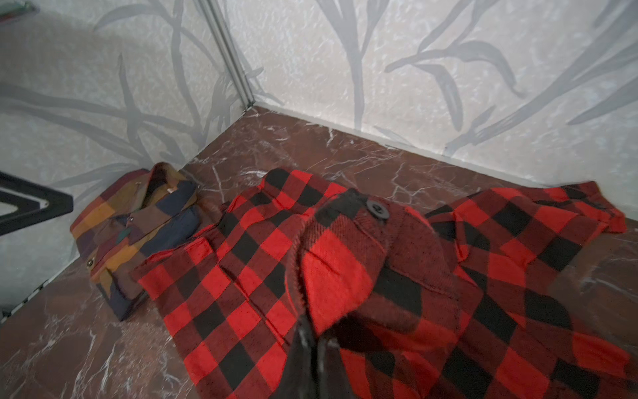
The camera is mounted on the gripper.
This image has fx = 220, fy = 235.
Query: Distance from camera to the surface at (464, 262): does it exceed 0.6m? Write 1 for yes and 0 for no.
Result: 0
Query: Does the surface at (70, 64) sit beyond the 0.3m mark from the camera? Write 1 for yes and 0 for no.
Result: 1
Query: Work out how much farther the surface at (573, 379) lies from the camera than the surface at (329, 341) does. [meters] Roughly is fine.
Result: 0.16m
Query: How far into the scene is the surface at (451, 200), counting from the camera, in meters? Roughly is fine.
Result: 0.38m
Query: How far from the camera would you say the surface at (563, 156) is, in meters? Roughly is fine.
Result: 0.35m
